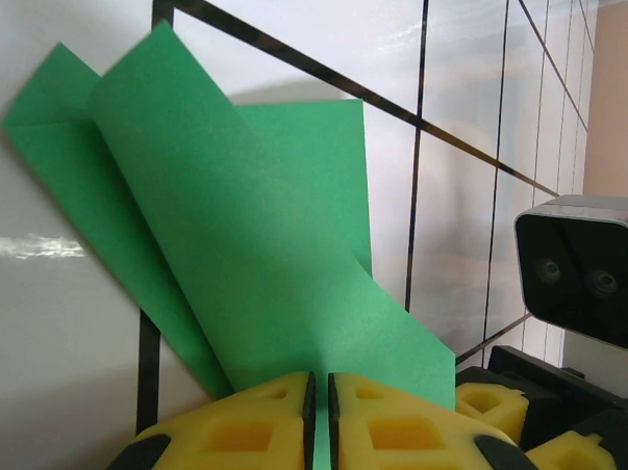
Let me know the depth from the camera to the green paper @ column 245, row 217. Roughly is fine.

0.07 m

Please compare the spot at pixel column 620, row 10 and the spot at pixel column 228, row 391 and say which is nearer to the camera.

the spot at pixel column 228, row 391

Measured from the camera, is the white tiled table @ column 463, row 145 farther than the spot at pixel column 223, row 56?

yes

